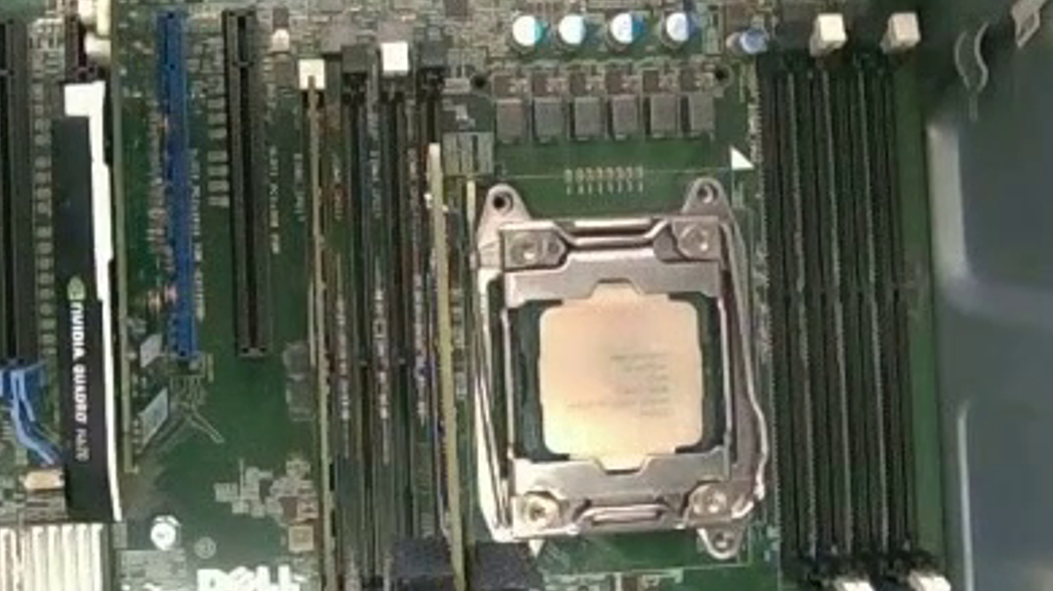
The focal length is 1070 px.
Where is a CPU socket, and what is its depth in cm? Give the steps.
Position in the image: (619, 419)
Edges: (615, 219), (624, 529)
Apparent span = √((624 - 615)² + (529 - 219)²) = 310 px
Physical span ≈ 8.2 cm
Depth = focal length × physical span / apparent span = 1070 × 8.2 / 310 = 28.3 cm
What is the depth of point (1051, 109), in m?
0.249
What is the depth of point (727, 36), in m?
0.293
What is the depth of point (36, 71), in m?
0.282
